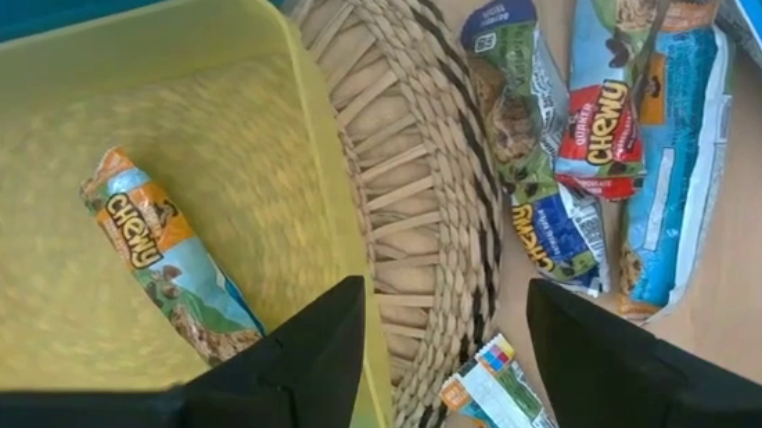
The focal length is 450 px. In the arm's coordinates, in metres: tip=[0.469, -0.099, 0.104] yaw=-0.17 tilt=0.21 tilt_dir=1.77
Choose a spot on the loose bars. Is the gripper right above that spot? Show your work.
Loose bars: at (592, 137)
Spot straight below the gripper: (444, 224)
Offset right in the picture: about 0.059 m
Offset up in the picture: about 0.041 m
Picture right, in the arm's axes = (cos(yaw), sin(yaw)) = (cos(-0.17), sin(-0.17)) = (0.986, -0.169)
Picture up, in the arm's axes = (-sin(yaw), cos(yaw)) = (0.169, 0.986)
Move = offset right * picture right + offset up * picture up = 0.059 * (0.986, -0.169) + 0.041 * (0.169, 0.986) = (0.065, 0.030) m
Target = tip + move = (0.469, -0.099) + (0.065, 0.030) = (0.534, -0.069) m
Distance to move = sqrt(0.065^2 + 0.030^2) = 0.072 m
Lined up (within 0.02 m)? 0.072 >= 0.02, so no
